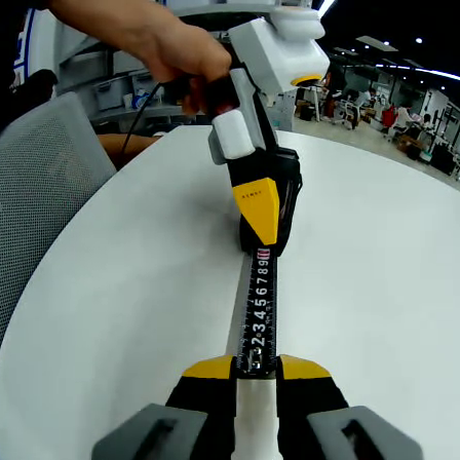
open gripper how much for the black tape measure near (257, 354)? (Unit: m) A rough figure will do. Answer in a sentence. The true width of the black tape measure near (257, 354) is 0.02 metres.
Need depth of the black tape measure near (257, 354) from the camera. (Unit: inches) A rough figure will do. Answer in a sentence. Looking through the camera, the black tape measure near (257, 354) is about 5 inches away.
